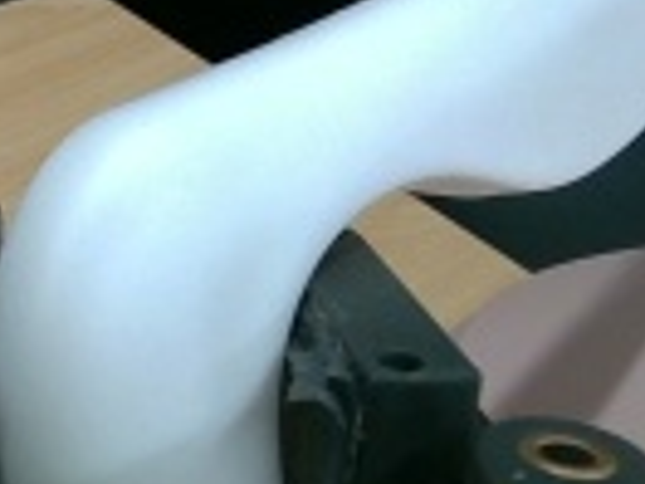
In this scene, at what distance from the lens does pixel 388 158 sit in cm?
10.9

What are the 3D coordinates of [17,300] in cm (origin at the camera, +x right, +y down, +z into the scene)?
(-2.5, 0.5, 8.4)

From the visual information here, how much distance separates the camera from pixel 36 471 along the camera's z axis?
8.5cm

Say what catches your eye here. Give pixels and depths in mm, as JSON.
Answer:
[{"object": "white handle", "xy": [163, 398], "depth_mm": 87}]

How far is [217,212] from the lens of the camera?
9.1 centimetres

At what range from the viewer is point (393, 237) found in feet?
1.823

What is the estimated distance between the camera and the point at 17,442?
85mm

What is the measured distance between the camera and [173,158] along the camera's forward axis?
8.9 centimetres

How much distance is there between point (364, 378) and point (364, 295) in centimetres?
1.5

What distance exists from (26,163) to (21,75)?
77mm

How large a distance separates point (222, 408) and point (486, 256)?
1.611 ft

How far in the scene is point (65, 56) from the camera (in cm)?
57.8

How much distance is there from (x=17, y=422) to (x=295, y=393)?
24mm

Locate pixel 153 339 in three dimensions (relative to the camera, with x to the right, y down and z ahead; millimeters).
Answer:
(-14, 8, 86)

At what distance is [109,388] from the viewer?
85mm
